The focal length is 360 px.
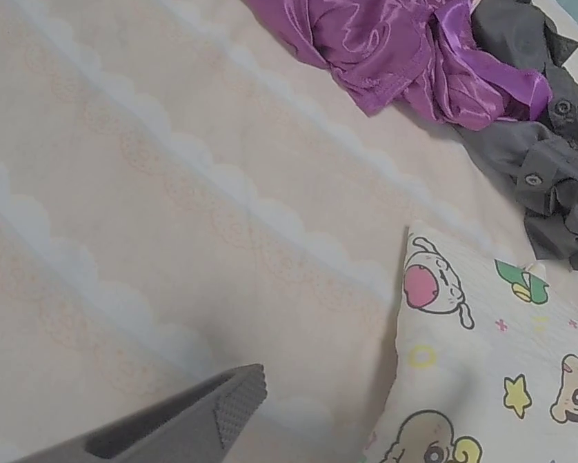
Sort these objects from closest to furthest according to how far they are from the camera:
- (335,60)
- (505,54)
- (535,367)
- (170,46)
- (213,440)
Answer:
(213,440), (535,367), (170,46), (335,60), (505,54)

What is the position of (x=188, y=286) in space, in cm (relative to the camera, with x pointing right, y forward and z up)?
(-4.4, 16.3, -2.3)

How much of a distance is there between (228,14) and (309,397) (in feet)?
0.80

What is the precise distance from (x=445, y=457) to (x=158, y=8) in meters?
0.29

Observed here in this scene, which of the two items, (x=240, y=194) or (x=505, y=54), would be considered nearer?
(x=240, y=194)

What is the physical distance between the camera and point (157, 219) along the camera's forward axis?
0.559 ft

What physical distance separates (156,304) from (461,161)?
229 millimetres

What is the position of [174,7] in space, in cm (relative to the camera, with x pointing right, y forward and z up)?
(-8.7, 22.4, 14.3)

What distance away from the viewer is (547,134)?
0.690 ft

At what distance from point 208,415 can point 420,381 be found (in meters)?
0.09

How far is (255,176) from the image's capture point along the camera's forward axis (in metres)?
0.19

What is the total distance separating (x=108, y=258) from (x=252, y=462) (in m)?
0.10

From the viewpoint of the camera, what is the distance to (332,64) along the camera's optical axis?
242 mm

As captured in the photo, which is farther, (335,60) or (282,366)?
(335,60)

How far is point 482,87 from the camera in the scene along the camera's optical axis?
222 millimetres

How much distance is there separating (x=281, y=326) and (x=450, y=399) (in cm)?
8.0

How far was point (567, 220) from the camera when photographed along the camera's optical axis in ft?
0.66

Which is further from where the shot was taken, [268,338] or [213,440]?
[268,338]

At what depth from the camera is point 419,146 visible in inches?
9.66

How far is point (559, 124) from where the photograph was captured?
0.22 meters

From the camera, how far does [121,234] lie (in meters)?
0.16

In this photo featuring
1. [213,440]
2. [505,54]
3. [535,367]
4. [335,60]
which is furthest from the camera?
[505,54]

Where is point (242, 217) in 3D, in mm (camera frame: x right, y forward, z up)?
(-23, 183, 7)
